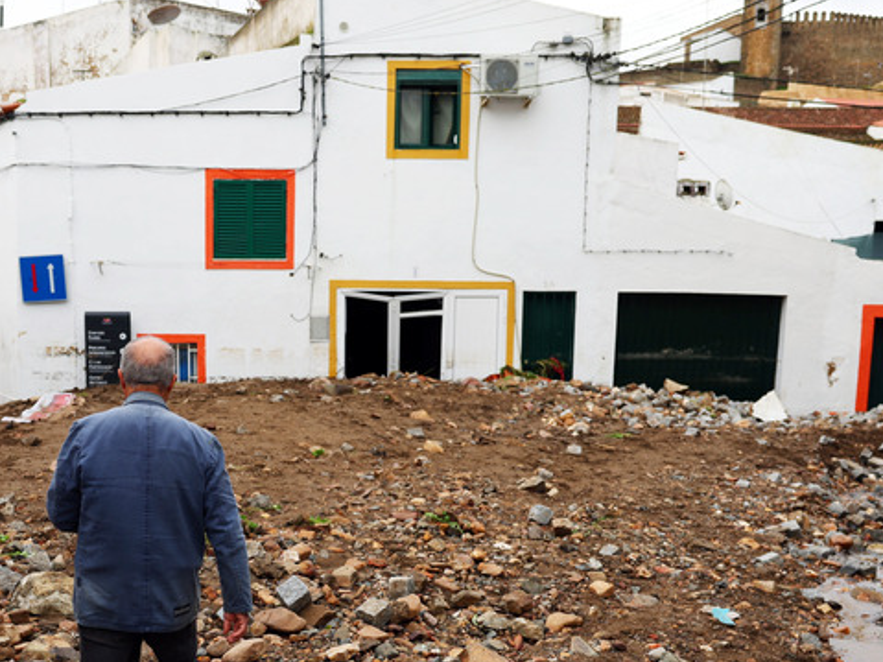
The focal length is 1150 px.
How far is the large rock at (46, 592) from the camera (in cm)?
627.3
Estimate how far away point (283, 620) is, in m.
6.193
